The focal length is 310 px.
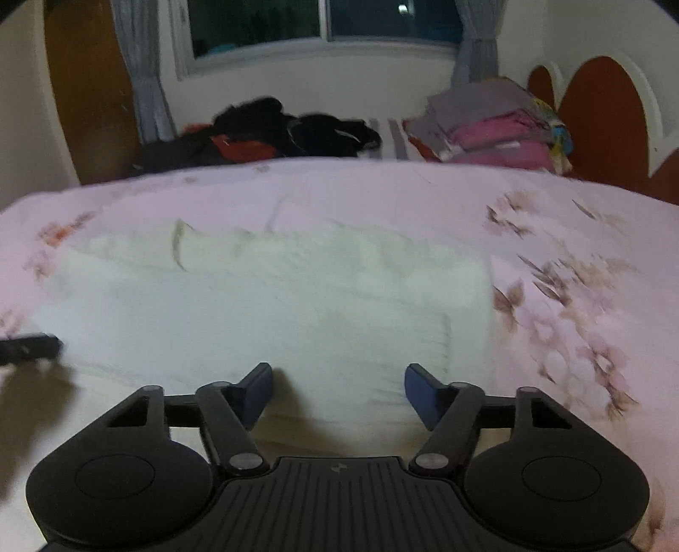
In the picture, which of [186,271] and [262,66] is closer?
[186,271]

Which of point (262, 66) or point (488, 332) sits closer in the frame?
point (488, 332)

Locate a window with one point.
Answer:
(322,21)

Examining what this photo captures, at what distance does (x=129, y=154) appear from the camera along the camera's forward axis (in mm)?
1660

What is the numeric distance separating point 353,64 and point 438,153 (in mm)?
827

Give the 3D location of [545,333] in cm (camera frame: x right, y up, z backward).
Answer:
(15.1, -2.9, -19.2)

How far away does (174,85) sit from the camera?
1.440 metres

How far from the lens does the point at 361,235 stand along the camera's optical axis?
269 mm

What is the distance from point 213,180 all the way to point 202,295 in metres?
0.226

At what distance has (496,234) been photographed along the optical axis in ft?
0.888

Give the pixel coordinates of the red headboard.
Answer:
(602, 114)

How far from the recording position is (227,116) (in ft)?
3.956

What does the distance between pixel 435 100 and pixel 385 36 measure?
0.515 metres

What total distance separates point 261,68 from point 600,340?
1914 millimetres

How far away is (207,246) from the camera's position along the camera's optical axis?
0.271 meters

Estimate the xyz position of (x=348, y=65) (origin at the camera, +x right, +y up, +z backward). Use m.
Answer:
(0.067, 1.248, -1.412)

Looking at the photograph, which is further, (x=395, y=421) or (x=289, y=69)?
(x=289, y=69)

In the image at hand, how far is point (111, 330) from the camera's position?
205 mm

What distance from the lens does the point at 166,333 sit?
0.202 meters
